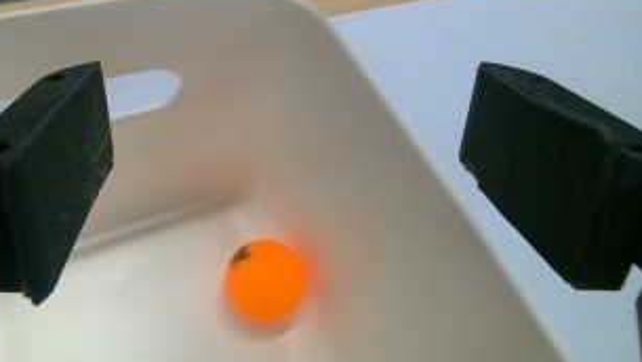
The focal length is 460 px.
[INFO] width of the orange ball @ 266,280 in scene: 4.0 centimetres
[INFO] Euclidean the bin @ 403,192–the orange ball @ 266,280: 10.7 centimetres
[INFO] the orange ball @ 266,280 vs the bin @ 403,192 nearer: the bin
